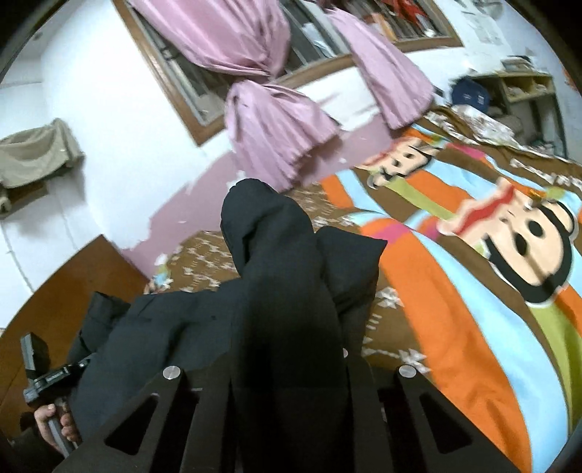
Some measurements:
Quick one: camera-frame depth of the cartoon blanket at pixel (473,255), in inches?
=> 9.7 in
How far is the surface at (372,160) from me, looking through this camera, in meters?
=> 0.847 m
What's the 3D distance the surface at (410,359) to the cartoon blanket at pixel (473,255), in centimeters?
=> 19.2 cm
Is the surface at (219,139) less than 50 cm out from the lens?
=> no
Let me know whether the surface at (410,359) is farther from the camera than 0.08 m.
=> yes
